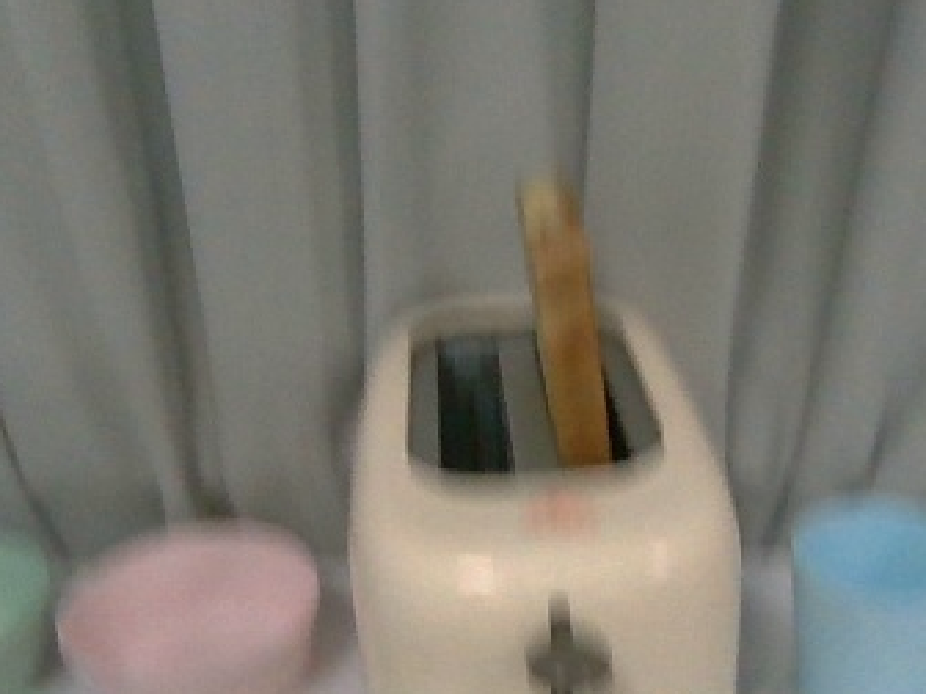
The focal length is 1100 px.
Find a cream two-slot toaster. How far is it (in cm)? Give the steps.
Pixel: (533, 593)
Edge pixels: (356, 614), (737, 614)
Size in pixels = 737 - 356 = 381 px
True size ≈ 12.2 cm
Depth = focal length × true size / size in pixels = 1100 × 12.2 / 381 = 35.2 cm
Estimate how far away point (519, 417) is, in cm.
41.7
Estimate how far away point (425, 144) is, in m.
0.463
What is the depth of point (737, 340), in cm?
51.9
